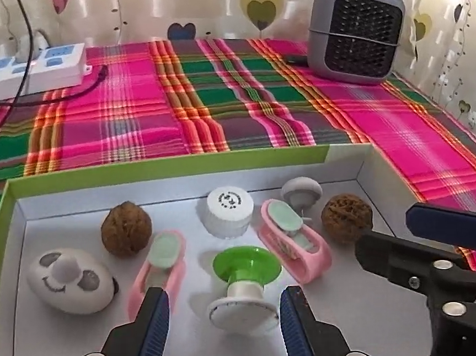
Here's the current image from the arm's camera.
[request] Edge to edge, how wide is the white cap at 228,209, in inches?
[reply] 1.0 inches.
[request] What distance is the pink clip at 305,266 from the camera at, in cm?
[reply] 16.9 centimeters.
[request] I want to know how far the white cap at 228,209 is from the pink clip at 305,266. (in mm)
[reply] 52 millimeters.
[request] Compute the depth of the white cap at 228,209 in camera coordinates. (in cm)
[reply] 18.7 centimeters.
